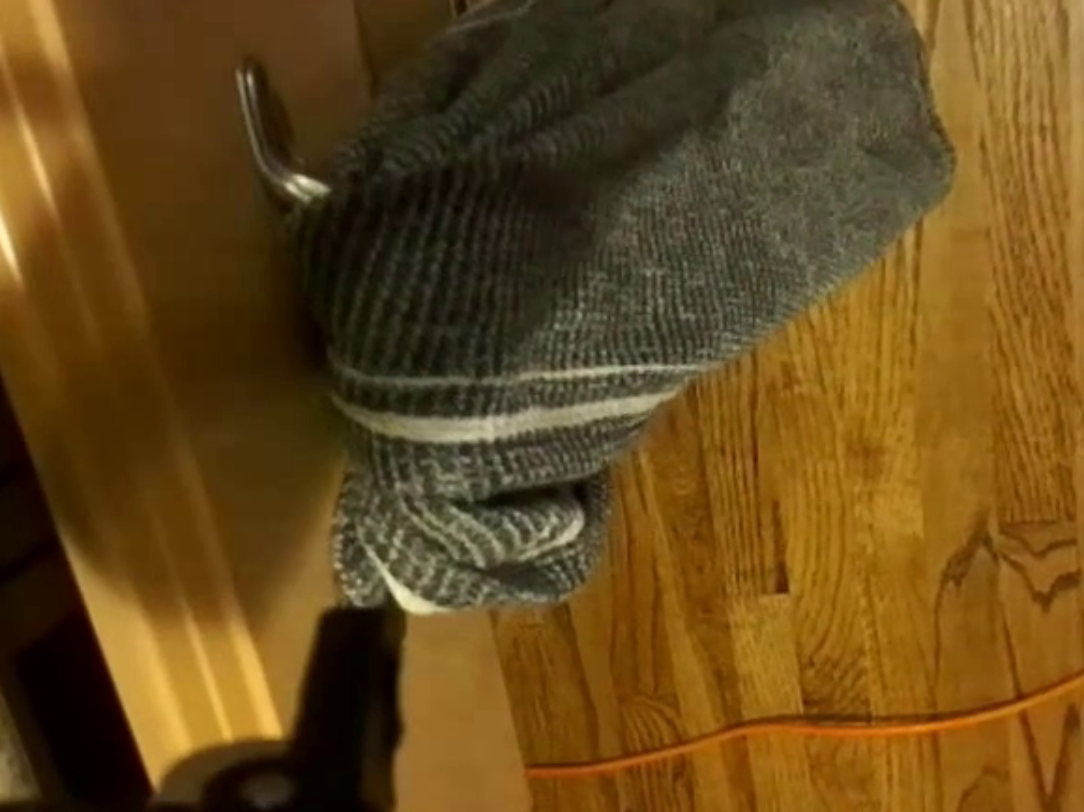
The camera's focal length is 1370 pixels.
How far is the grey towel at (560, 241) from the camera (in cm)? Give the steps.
Actual size ≈ 10.1 cm
Edge pixels: (390, 82), (700, 372)
Size in pixels = √((700 - 390)² + (372 - 82)²) = 424 px
Depth = focal length · actual size / size in pixels = 1370 · 10.1 / 424 = 32.6 cm
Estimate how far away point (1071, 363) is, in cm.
103.2
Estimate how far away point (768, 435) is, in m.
1.13
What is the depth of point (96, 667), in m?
0.25
